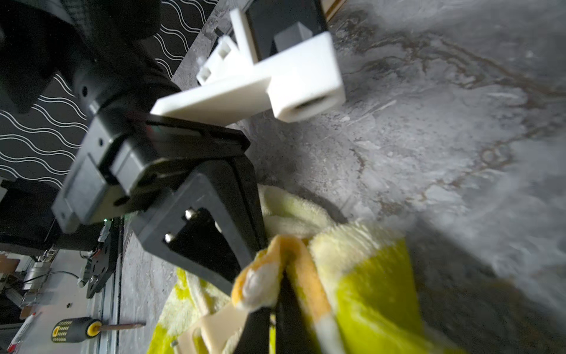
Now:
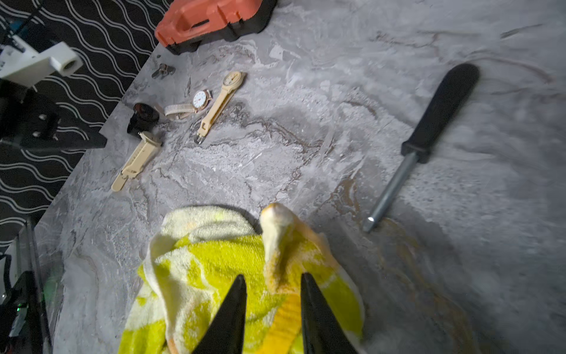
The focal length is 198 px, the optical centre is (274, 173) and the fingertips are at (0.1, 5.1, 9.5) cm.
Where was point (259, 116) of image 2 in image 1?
[397, 30]
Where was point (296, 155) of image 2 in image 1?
[500, 112]
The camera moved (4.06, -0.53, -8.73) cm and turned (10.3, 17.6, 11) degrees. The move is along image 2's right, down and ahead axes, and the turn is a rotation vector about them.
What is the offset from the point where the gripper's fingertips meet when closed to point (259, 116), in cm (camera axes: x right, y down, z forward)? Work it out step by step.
In image 1: (397, 30)
Lens distortion: small
With the camera's turn undone = (397, 30) rotated by (-10.3, -17.6, -11) degrees = (297, 78)
Parallax in x = 297 - 259 = 38 px
Pixels from centre = 297 - 274 = 23 px
Depth = (focal length × move right - pixels from centre × move ahead) / parallax = (198 × 4.06 - 23 × (-8.73)) / 38 = (803.88 - (-200.79)) / 38 = 1004.67 / 38 = 26.4 cm
Right of the camera ≈ -2.0 cm
Down from the camera ≈ -7.1 cm
From the fingertips = (right, down, depth) - fingertips = (-2.0, -7.1, 26.4) - (0.1, 5.1, 9.5) = (-2.1, -12.2, 16.9) cm
Is that point where the fingertips would close? no
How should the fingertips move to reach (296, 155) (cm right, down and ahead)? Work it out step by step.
In image 1: (500, 112)
Lens distortion: small
With the camera's turn undone = (500, 112) rotated by (-10.3, -17.6, -11) degrees = (380, 132)
Parallax in x = 380 - 296 = 84 px
Pixels from centre = 380 - 274 = 106 px
Depth = (focal length × move right - pixels from centre × move ahead) / parallax = (198 × 4.06 - 106 × (-8.73)) / 84 = (803.88 - (-925.38)) / 84 = 1729.26 / 84 = 20.6 cm
Right of the camera ≈ 2.3 cm
Down from the camera ≈ -1.7 cm
From the fingertips = (right, down, depth) - fingertips = (2.3, -1.7, 20.6) - (0.1, 5.1, 9.5) = (2.2, -6.8, 11.1) cm
Is that point where the fingertips would close? no
